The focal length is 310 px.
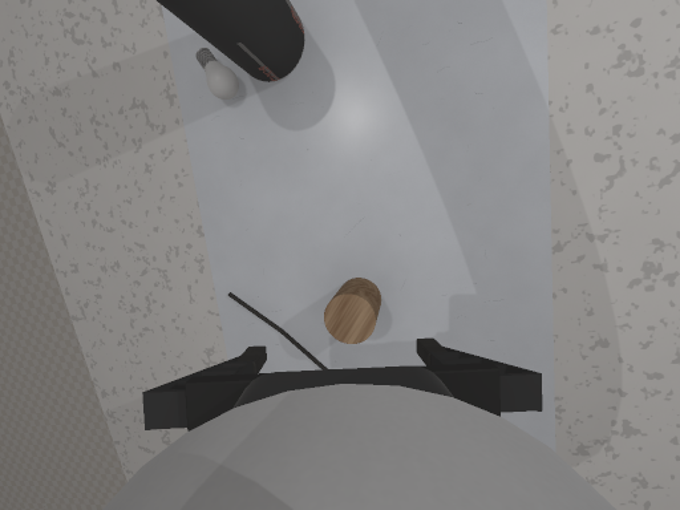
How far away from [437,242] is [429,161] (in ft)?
0.190

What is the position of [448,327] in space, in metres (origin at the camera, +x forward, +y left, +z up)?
(0.234, -0.082, -0.055)

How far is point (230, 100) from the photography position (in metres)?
0.240

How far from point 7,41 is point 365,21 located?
1.064 ft

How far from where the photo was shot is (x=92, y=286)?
302 millimetres

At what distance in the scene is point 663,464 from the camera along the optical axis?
21.8cm

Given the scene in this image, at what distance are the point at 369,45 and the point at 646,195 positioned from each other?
0.204 meters

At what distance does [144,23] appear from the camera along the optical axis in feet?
0.802

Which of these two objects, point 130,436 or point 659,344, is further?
point 130,436

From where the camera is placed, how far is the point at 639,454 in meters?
0.220

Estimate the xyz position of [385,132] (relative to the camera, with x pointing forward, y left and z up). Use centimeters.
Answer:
(21.9, -3.3, 8.8)

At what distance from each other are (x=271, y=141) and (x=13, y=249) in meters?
2.043

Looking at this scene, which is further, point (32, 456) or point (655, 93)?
point (32, 456)

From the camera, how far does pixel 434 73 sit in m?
0.206

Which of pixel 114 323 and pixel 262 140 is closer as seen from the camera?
pixel 262 140

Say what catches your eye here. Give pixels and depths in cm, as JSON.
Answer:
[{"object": "cylinder", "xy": [353, 311], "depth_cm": 20.0}, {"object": "bulb", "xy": [218, 76], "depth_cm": 21.6}]

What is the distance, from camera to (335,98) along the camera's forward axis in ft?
0.731

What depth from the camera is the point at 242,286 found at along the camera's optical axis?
26.6 centimetres
